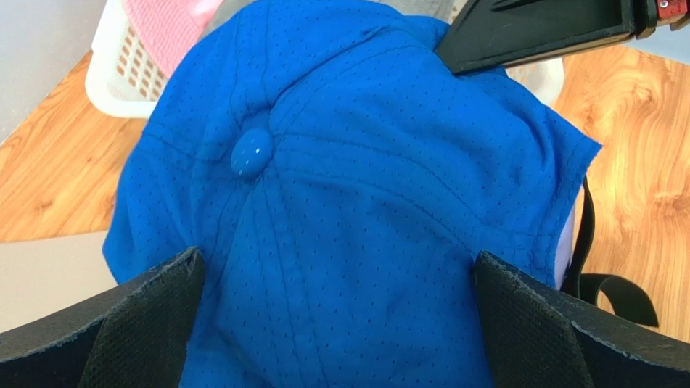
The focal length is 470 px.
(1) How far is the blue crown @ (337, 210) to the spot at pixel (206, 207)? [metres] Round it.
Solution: About 0.04 m.
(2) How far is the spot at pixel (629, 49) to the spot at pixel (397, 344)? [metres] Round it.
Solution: About 0.47 m.
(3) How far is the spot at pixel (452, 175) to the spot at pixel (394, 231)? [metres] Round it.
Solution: About 0.02 m.
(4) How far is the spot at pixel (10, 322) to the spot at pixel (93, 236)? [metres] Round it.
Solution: About 0.09 m.
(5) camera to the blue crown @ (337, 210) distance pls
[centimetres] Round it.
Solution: About 13 cm.
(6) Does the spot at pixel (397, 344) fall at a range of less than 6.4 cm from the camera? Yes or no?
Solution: No.
